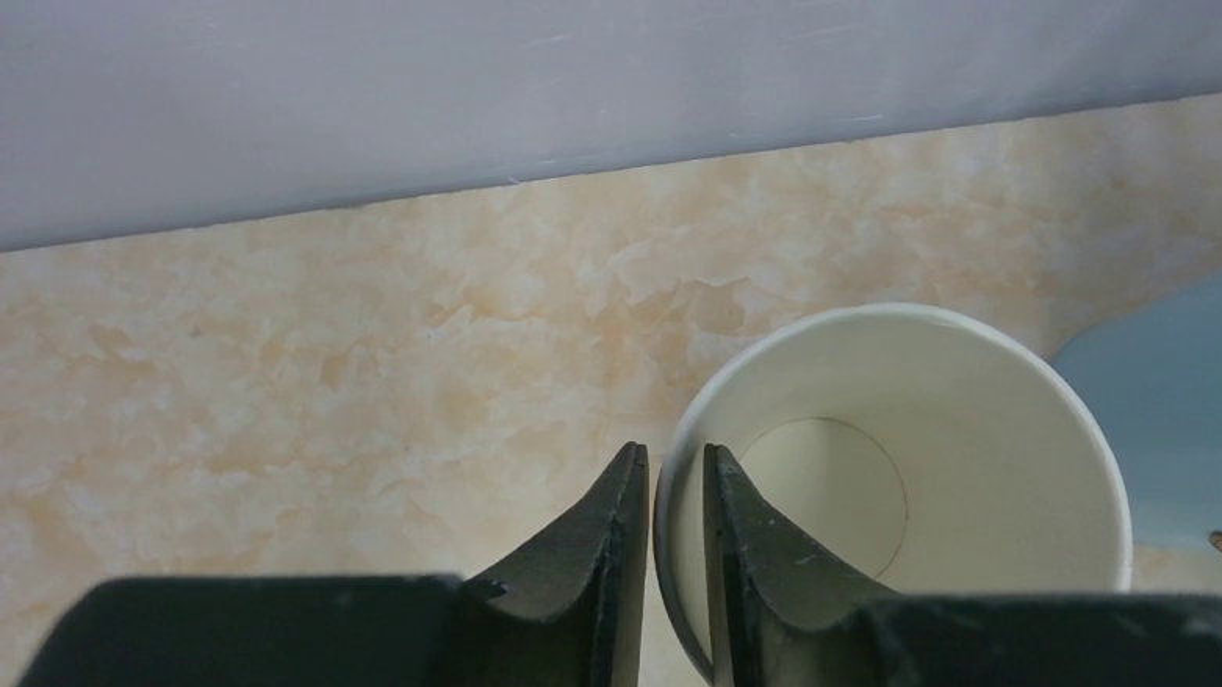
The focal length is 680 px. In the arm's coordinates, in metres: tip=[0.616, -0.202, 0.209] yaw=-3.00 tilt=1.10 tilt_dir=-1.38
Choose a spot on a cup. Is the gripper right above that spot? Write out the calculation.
Cup: pixel (909, 434)
Spot straight below the gripper: (674, 463)
Gap right in the image ≈ 0.060 m
Gap up in the image ≈ 0.011 m
Image right, in the arm's axes = (cos(yaw), sin(yaw)) = (cos(-3.00), sin(-3.00)) = (-0.990, -0.141)
Image up, in the arm's axes = (-sin(yaw), cos(yaw)) = (0.141, -0.990)
Move = gap right × image right + gap up × image up = 0.060 × (-0.990, -0.141) + 0.011 × (0.141, -0.990) = (-0.058, -0.019) m
New position = tip + move = (0.616, -0.202) + (-0.058, -0.019) = (0.558, -0.221) m
Distance to move = √((-0.058)² + (-0.019)²) = 0.061 m
Lined up (within 0.02 m)? 0.061 ≥ 0.02, so no
